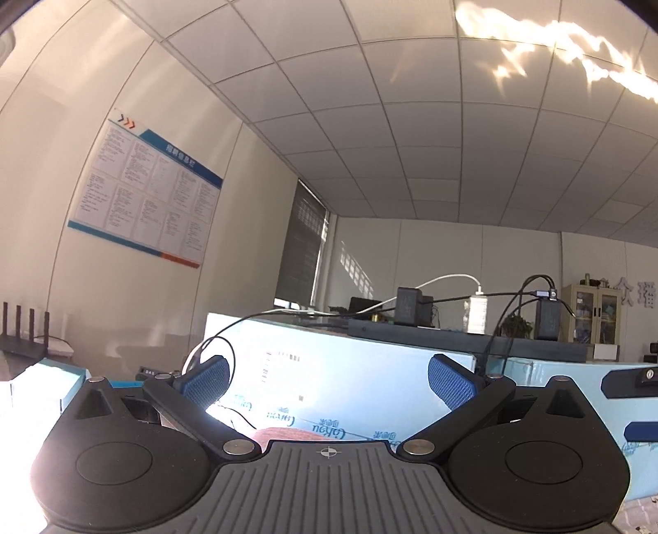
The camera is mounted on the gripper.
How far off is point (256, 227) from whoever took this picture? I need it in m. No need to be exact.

2.98

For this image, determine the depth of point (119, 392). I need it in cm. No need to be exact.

8

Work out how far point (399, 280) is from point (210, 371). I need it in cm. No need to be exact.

420

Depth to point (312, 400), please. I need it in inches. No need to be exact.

18

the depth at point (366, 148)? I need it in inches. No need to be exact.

109

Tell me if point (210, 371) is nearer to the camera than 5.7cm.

no

